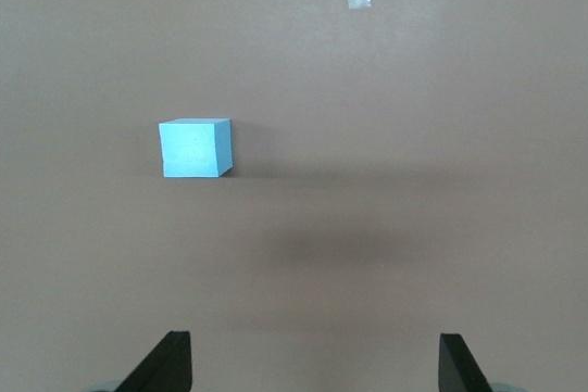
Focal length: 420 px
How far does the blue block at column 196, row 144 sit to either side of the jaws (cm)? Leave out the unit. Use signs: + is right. -15.1
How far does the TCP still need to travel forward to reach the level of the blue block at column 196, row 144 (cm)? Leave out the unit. 30.2
